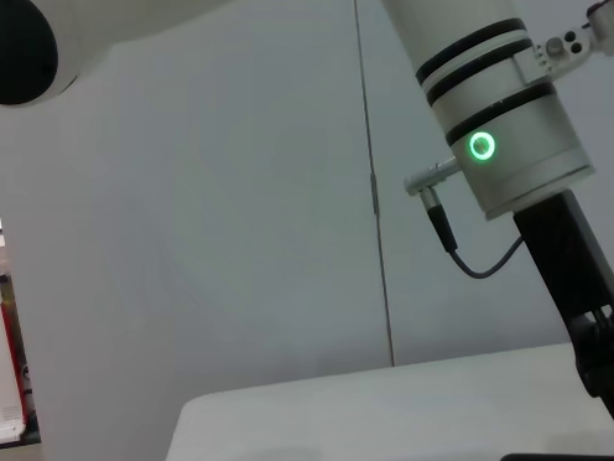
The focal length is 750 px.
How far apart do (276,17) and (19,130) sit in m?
0.267

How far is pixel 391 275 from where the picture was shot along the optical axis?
74.7 cm

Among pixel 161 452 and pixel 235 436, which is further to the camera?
pixel 161 452

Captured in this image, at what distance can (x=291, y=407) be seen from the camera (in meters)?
0.659

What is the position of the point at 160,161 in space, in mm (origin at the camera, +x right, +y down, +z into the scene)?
(-142, -67, 733)

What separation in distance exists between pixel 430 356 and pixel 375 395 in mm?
122

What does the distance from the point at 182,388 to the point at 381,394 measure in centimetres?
22.0

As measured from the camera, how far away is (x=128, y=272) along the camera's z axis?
75.0 cm

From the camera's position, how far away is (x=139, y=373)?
76.6 centimetres

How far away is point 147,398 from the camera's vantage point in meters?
0.771

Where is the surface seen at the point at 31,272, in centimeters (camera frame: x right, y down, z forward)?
(-26.8, 4.0, 75.2)

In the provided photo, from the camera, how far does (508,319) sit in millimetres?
753

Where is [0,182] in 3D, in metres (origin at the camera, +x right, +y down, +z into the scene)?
(-0.293, -0.046, 0.739)

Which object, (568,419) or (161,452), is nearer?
(568,419)

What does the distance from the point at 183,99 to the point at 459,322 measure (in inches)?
13.81

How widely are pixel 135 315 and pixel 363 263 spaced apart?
0.232 m

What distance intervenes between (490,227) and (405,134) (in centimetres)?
12.6

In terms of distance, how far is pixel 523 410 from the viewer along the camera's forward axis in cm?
59.8

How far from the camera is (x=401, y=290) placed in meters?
0.749

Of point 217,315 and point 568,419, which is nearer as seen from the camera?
point 568,419

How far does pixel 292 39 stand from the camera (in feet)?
2.349
